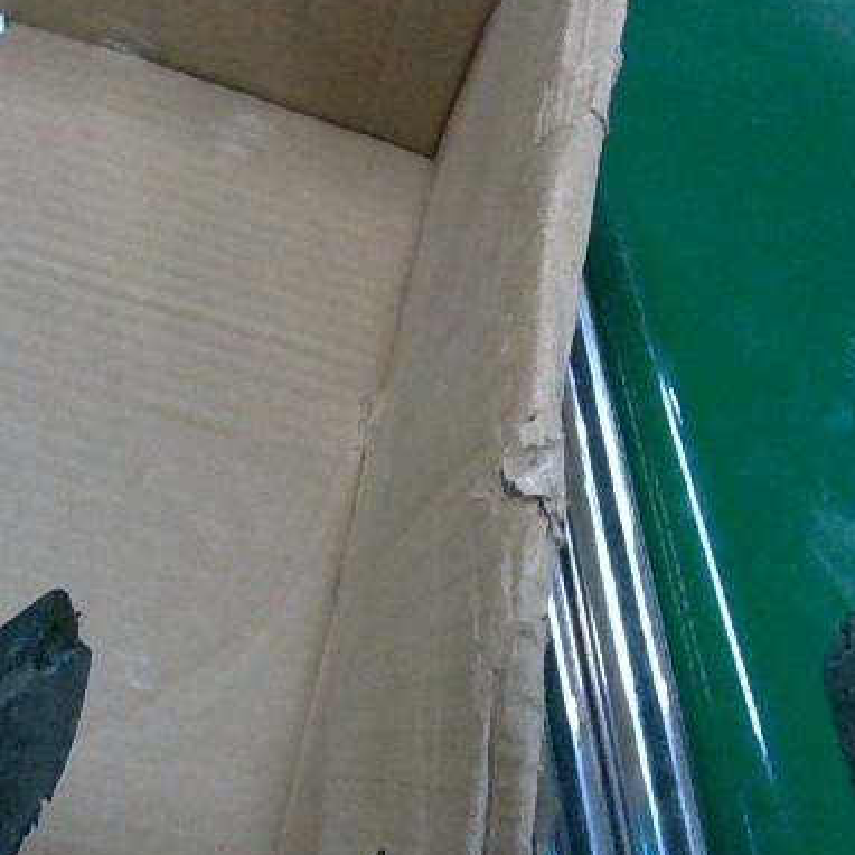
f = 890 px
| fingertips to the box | 26.5cm |
